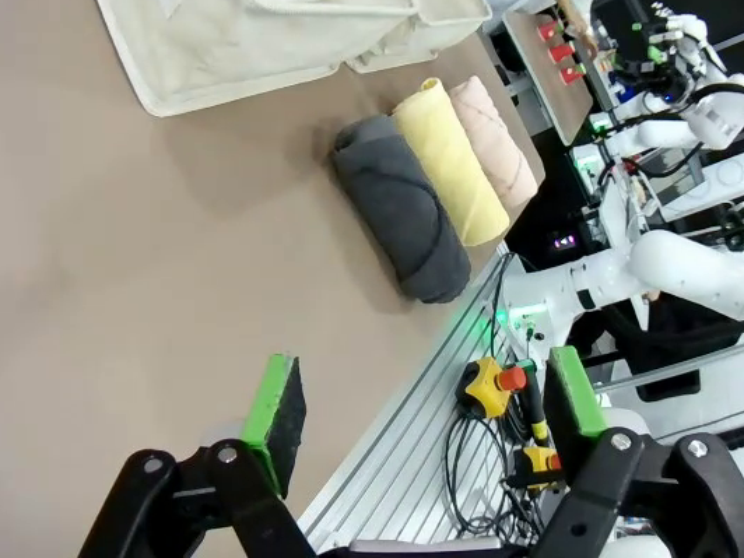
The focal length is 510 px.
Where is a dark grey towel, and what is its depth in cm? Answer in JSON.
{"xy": [382, 176], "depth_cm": 49.3}
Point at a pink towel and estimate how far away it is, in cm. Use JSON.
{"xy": [506, 169], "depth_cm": 79.0}
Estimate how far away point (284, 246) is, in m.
0.43
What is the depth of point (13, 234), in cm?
24.1
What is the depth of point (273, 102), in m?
0.48
